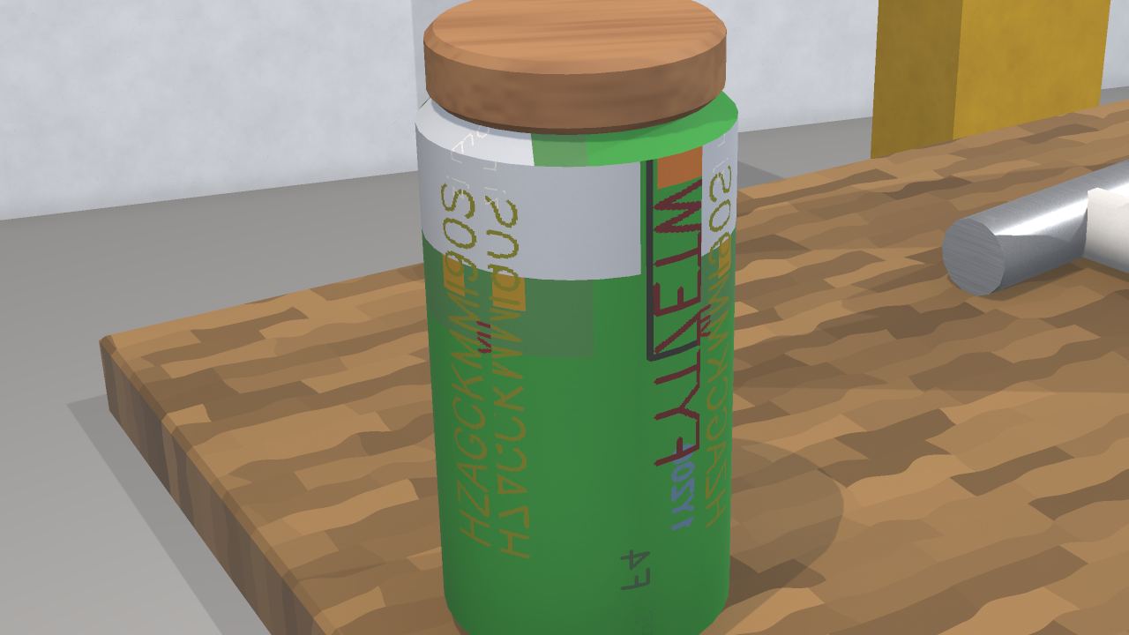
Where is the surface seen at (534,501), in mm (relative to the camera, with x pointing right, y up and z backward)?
(-7, -40, -376)

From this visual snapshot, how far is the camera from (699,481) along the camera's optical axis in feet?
1.26

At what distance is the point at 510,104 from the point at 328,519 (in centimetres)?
16.3

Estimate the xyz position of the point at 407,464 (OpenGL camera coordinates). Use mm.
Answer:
(-44, -41, -490)

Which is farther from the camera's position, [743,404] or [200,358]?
[200,358]

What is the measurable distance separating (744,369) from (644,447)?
0.17 metres

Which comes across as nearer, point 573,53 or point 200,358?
point 573,53

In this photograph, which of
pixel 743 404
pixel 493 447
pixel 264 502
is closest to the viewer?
pixel 493 447

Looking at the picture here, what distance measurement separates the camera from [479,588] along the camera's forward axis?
39.5cm

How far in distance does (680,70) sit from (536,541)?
108mm

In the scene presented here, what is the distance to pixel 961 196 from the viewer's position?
67.1 cm

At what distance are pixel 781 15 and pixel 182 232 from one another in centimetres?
110.7

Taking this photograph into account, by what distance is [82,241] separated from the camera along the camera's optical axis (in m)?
2.73

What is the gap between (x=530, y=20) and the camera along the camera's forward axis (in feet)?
1.20

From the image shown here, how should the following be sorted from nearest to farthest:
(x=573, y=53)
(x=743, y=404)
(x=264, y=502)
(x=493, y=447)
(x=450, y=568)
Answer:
1. (x=573, y=53)
2. (x=493, y=447)
3. (x=450, y=568)
4. (x=264, y=502)
5. (x=743, y=404)

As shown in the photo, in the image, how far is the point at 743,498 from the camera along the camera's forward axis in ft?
1.54

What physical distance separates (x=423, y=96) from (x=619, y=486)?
260.9 cm

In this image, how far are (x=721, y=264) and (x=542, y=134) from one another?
51mm

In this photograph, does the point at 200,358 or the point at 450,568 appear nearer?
the point at 450,568

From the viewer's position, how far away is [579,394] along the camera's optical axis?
14.29 inches

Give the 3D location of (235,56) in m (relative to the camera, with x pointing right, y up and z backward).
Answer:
(-0.533, 0.422, -2.820)

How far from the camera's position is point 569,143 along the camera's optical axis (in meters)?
0.34

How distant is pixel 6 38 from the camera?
270.8 cm
